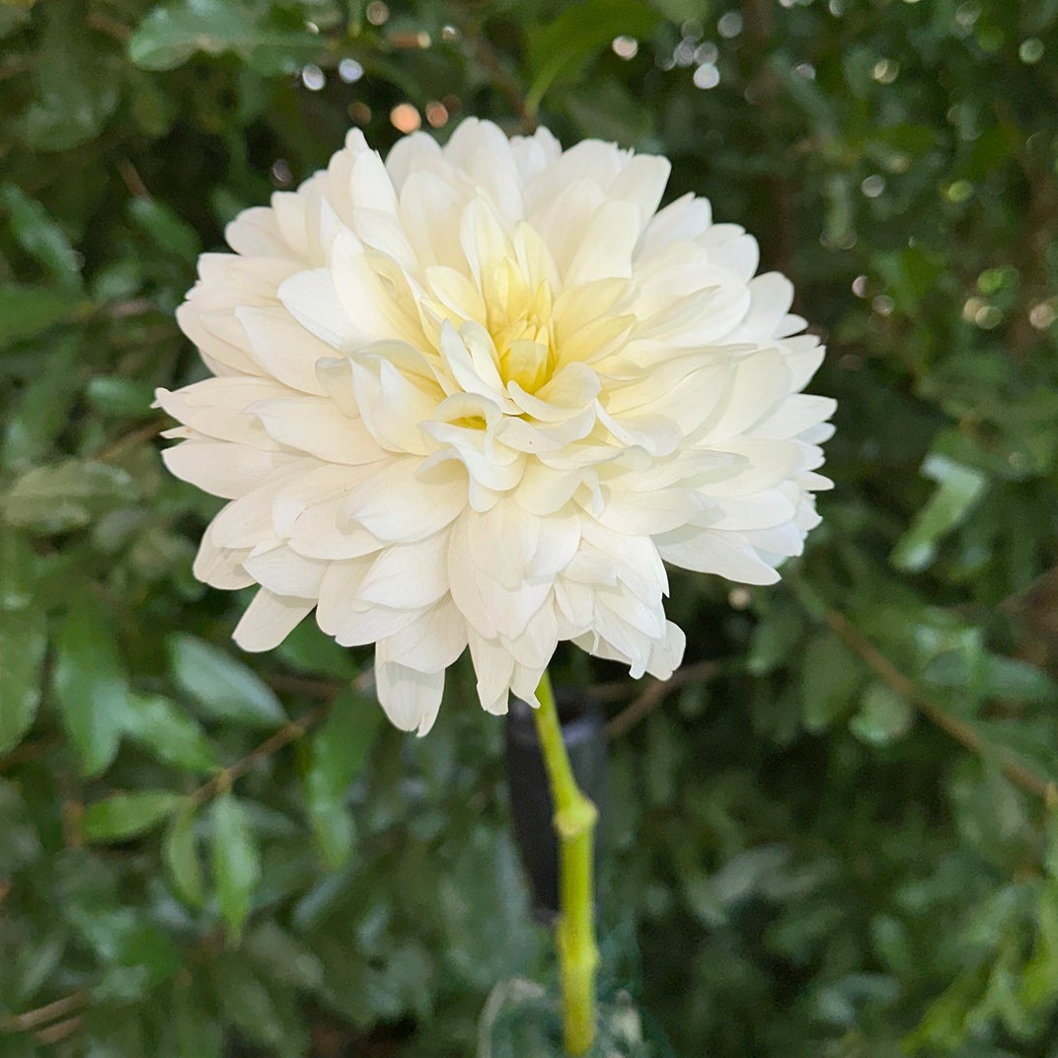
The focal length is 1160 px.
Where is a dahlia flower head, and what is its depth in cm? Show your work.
Location: (494, 411)
Edge pixels: (175, 416), (831, 405)
Size in pixels = √((831 - 175)² + (416 - 405)²) = 656 px
Actual size ≈ 10.8 cm
Distance from the camera = focal length · actual size / size in pixels = 1160 · 10.8 / 656 = 19.1 cm
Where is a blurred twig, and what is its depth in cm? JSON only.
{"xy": [984, 746], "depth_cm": 32.2}
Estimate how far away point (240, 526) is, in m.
0.190
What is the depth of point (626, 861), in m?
0.412
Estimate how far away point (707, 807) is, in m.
0.398
